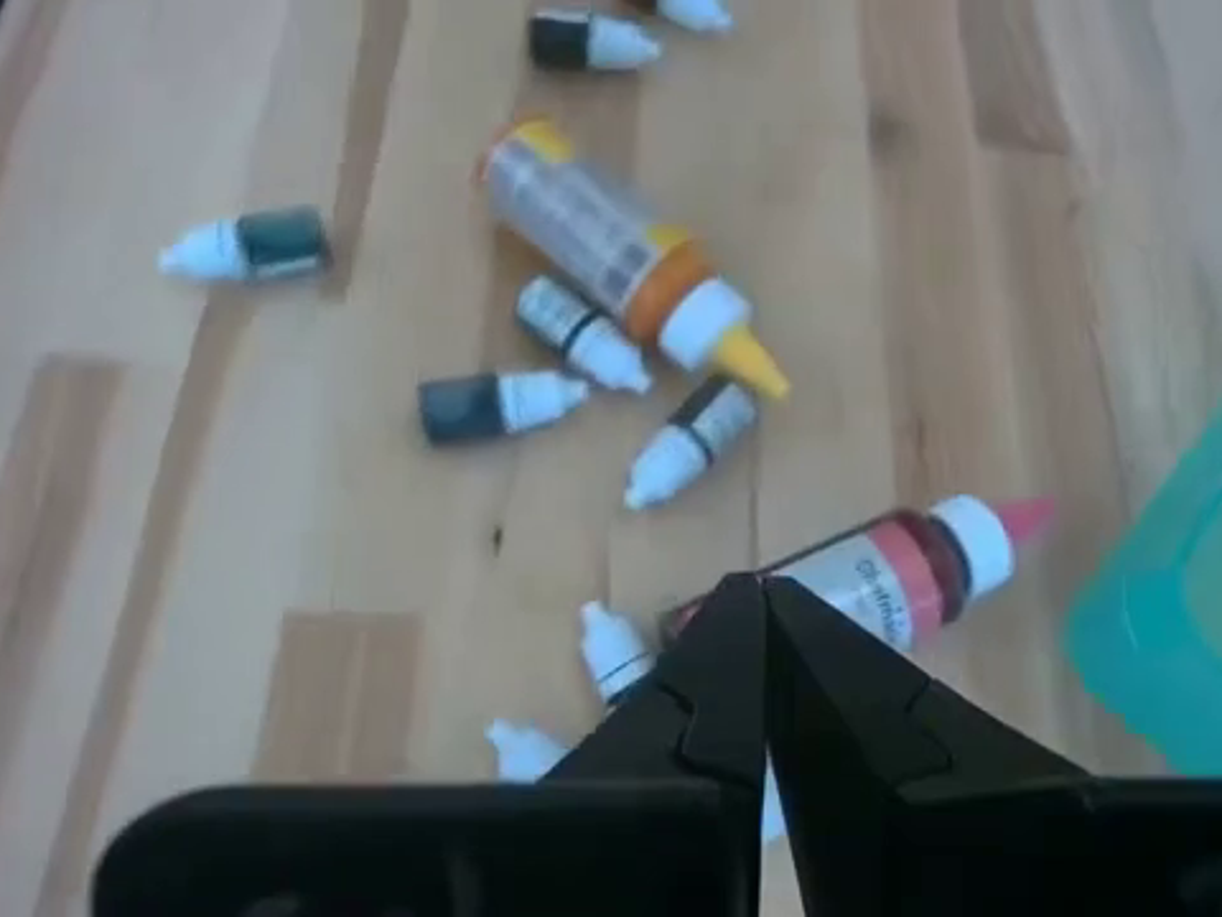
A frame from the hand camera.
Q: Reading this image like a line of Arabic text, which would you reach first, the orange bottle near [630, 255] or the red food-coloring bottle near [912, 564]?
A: the red food-coloring bottle
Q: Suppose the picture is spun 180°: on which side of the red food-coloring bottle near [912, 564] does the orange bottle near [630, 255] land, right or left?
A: right
